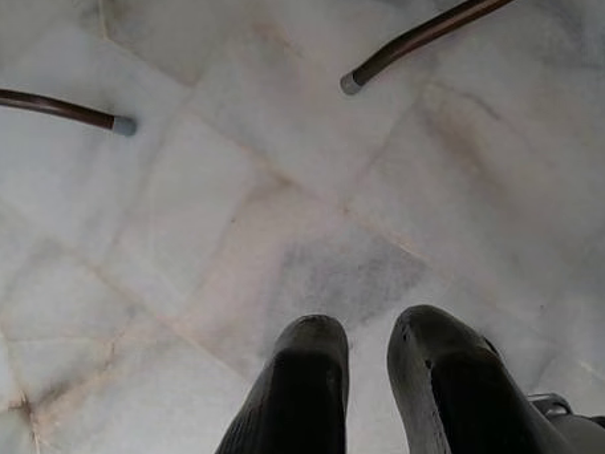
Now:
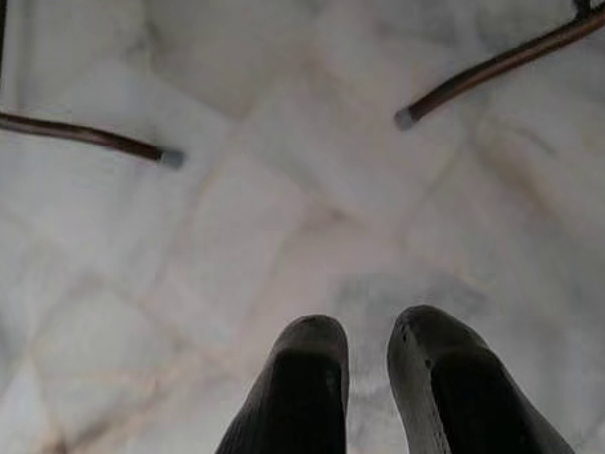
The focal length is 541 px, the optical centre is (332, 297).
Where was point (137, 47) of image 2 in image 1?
[93, 11]
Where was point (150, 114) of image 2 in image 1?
[106, 81]
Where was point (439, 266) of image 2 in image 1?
[380, 233]
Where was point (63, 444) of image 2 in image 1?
[27, 401]
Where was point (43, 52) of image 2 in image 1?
[0, 17]
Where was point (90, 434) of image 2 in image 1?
[53, 394]
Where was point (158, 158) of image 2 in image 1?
[112, 126]
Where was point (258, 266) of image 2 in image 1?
[207, 233]
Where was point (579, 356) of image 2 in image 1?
[512, 322]
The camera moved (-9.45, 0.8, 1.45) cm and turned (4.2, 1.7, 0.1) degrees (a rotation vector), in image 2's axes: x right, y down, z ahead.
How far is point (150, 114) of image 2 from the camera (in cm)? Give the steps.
Same point in image 1: (106, 81)
Lens distortion: small
Corrected for the turn = (106, 81) rotated by (-4.2, -1.7, -0.1) degrees = (93, 124)
Disparity in x = 93 - 150 = -57 px
Pixels from centre = 93 - 332 = -239 px
Depth = (focal length * move right - pixels from centre * move ahead) / disparity = (541 * (-9.45) - (-239) * 1.45) / (-57) = (-5112.45 - (-346.55)) / (-57) = -4765.9 / (-57) = 83.6 cm
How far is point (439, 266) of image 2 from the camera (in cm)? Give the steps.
Same point in image 1: (380, 233)
Lens distortion: small
Corrected for the turn = (380, 233) rotated by (-4.2, -1.7, -0.1) degrees = (364, 273)
Disparity in x = 364 - 439 = -75 px
Pixels from centre = 364 - 332 = 32 px
Depth = (focal length * move right - pixels from centre * move ahead) / disparity = (541 * (-9.45) - 32 * 1.45) / (-75) = (-5112.45 - 46.4) / (-75) = -5158.85 / (-75) = 68.8 cm
